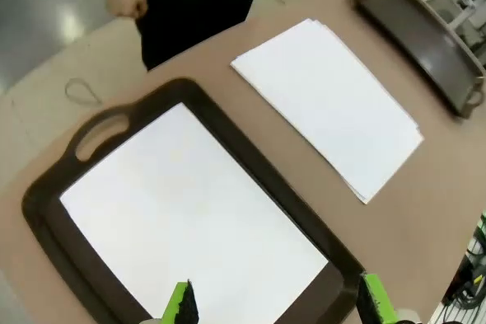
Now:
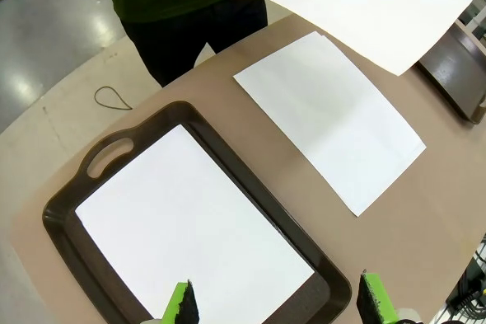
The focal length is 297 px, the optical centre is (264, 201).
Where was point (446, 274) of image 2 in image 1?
[447, 262]
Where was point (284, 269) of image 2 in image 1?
[298, 259]
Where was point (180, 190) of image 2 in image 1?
[183, 174]
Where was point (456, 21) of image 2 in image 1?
[441, 20]
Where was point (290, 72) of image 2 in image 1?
[293, 57]
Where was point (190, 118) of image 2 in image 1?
[193, 96]
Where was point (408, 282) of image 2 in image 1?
[415, 270]
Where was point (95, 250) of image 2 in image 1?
[84, 243]
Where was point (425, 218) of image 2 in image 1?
[426, 207]
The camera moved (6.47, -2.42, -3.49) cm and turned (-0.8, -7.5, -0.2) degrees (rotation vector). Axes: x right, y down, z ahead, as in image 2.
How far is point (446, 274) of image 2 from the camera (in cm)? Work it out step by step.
Match in image 1: (447, 262)
Lens distortion: too large to triangulate
Depth by eye ≈ 45.2 cm
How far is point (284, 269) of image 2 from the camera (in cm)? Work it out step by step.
Match in image 1: (298, 259)
Lens distortion: small
Without the rotation = (298, 259) rotated by (0.8, 7.5, 0.2) degrees = (338, 256)
Shift in x = 338 - 284 = 54 px
Pixels from centre = 338 - 264 = 74 px
Depth = (focal length · move right - pixels from centre · move ahead) / shift = (297 · 6.47 - 74 · (-3.49)) / 54 = (1921.59 - (-258.26)) / 54 = 2179.85 / 54 = 40.4 cm
